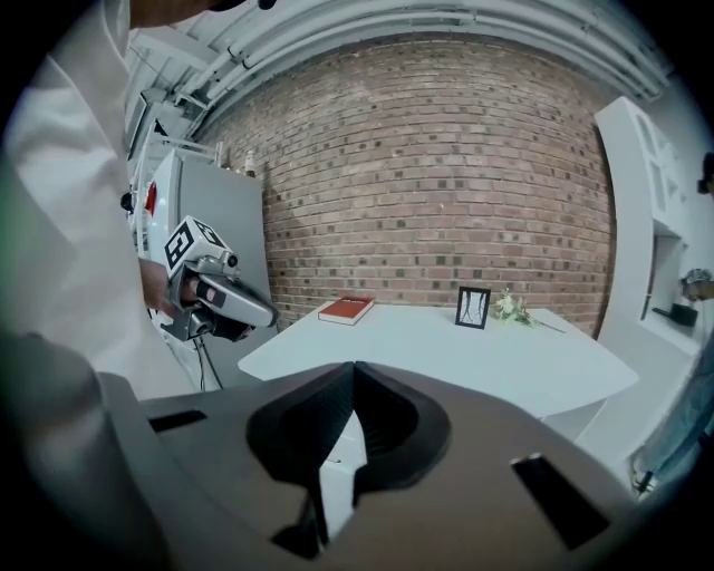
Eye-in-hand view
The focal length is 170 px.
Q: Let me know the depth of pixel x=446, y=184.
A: Somewhere near 65.7 cm.
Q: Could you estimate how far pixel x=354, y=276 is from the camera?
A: It's about 88.9 cm away.
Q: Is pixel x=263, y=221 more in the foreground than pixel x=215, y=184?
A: no
